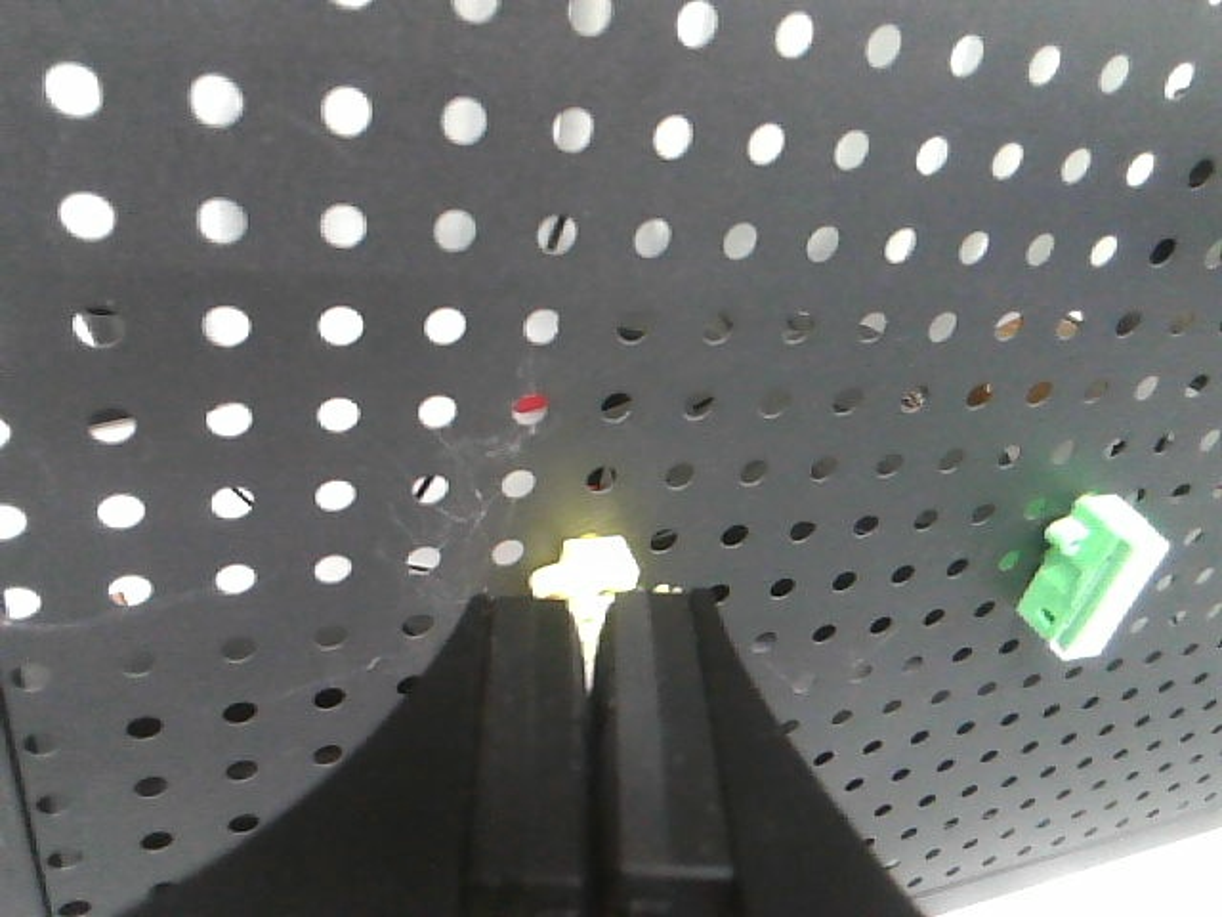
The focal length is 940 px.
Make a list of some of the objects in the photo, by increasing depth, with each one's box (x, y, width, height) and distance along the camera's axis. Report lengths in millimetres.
black perforated metal panel: [0, 0, 1222, 915], 181 mm
green plastic block: [1018, 495, 151, 164], 213 mm

